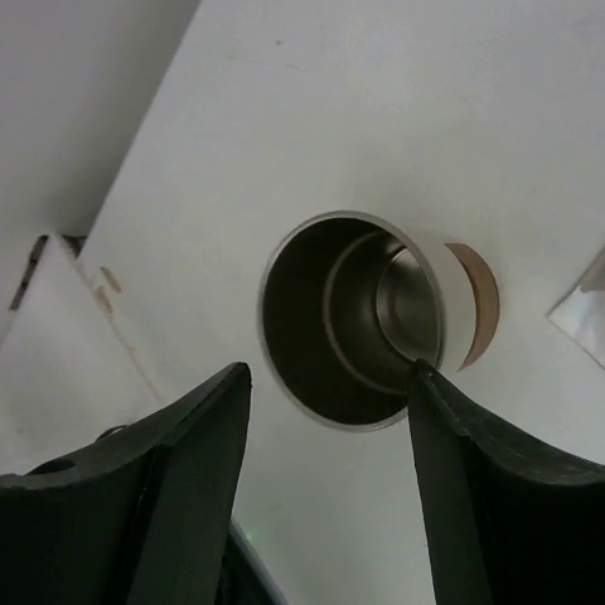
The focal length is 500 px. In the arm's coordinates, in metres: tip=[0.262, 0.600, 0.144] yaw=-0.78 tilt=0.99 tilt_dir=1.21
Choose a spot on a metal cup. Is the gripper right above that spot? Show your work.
Metal cup: at (356, 322)
Spot straight below the gripper: (453, 344)
Gap right in the picture: about -0.035 m
Gap up in the picture: about 0.011 m
Picture right, in the arm's axes = (cos(yaw), sin(yaw)) = (cos(-0.78), sin(-0.78)) = (0.711, -0.703)
Picture up, in the arm's axes = (-sin(yaw), cos(yaw)) = (0.703, 0.711)
Move = gap right * picture right + gap up * picture up = -0.035 * (0.711, -0.703) + 0.011 * (0.703, 0.711) = (-0.017, 0.032) m
New position = tip + move = (0.262, 0.600) + (-0.017, 0.032) = (0.245, 0.632) m
Length of the move = sqrt((-0.017)^2 + 0.032^2) = 0.036 m
Lined up (within 0.02 m)? 0.036 >= 0.02, so no
